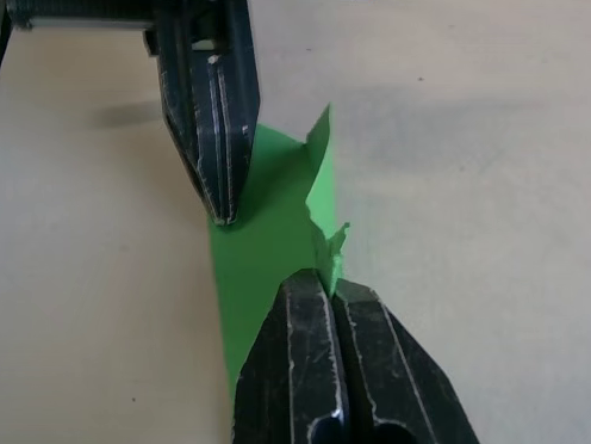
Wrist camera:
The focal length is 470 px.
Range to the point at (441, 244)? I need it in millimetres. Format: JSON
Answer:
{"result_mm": 150}
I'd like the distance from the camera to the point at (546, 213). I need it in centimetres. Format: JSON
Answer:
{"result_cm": 15.8}
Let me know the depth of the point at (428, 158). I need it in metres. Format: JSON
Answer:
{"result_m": 0.174}
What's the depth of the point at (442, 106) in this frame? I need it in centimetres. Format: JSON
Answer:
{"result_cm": 19.3}
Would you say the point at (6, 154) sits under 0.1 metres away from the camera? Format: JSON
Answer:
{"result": false}
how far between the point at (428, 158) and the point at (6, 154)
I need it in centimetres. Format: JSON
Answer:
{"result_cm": 15.8}
